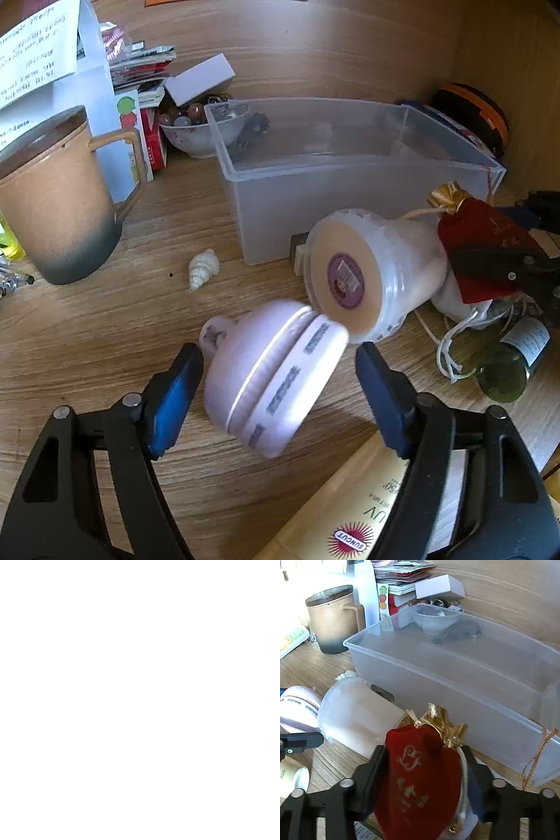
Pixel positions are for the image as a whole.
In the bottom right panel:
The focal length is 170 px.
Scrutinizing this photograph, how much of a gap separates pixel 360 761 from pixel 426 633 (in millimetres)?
241

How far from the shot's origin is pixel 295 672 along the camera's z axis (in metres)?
0.260

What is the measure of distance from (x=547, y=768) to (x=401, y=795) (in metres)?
0.130

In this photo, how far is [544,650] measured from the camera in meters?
0.188

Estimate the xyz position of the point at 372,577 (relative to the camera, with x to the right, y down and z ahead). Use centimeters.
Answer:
(-8.4, -21.7, 24.0)

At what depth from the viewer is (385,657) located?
0.151 metres

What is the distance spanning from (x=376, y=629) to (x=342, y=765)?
0.167 meters

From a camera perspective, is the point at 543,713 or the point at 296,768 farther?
the point at 543,713

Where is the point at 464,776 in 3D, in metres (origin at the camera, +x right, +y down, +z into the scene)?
(0.026, 0.045, 0.092)

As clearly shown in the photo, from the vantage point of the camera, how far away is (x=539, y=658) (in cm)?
19.9

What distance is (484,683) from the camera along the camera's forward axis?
0.232m

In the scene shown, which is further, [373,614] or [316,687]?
[373,614]

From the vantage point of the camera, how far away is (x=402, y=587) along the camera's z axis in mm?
262

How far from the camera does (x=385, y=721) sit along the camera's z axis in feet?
0.432

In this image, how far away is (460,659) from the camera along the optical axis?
26.9 cm

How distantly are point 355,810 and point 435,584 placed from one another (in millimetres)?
324
